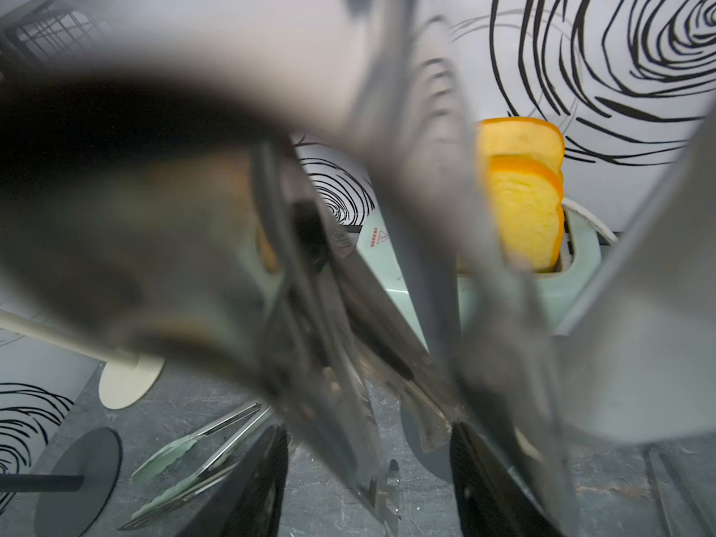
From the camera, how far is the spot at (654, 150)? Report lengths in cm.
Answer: Its depth is about 32.6 cm.
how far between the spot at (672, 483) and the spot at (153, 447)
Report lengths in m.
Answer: Roughly 0.640 m in a straight line.
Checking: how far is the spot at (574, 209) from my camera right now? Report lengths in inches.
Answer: It's about 9.4 in away.
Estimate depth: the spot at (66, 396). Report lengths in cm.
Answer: Depth: 60.9 cm.
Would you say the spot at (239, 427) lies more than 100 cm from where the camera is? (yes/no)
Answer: no
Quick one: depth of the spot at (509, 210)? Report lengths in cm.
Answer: Roughly 23.0 cm from the viewpoint.
